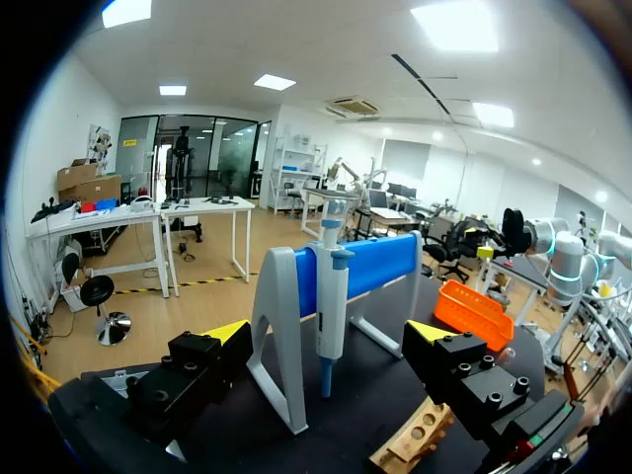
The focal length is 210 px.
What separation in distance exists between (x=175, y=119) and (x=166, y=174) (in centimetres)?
307.5

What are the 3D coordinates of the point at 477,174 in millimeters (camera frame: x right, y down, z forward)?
(3613, -1756, 3854)

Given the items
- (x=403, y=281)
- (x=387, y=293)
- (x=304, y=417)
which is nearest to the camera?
(x=304, y=417)

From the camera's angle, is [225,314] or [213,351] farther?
[225,314]

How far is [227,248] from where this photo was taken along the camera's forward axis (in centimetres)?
249.5

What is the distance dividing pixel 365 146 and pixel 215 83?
4.502m

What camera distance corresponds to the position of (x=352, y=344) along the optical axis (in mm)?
439

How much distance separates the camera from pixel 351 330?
48.3cm

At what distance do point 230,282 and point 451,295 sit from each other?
181.9cm

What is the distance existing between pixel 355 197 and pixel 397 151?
3485 millimetres

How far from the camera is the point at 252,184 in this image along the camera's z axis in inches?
214.04

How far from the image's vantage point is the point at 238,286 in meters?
1.813

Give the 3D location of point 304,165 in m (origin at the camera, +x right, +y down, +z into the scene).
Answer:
(-0.528, -1.968, 4.749)

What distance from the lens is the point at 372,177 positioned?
3157 millimetres

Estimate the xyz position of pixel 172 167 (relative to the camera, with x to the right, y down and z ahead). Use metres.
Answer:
(-2.044, -1.062, 2.073)

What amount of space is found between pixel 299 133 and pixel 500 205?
5.018 m

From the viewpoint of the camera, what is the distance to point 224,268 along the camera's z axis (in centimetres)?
205.2

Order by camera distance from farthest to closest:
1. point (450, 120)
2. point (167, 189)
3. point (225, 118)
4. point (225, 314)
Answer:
point (225, 118) > point (450, 120) > point (167, 189) > point (225, 314)

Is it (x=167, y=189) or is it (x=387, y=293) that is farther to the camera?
(x=167, y=189)

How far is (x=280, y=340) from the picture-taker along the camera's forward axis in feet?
0.616

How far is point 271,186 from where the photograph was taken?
4.558 meters

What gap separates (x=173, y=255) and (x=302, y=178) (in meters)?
3.506

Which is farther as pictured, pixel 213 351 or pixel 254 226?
pixel 254 226
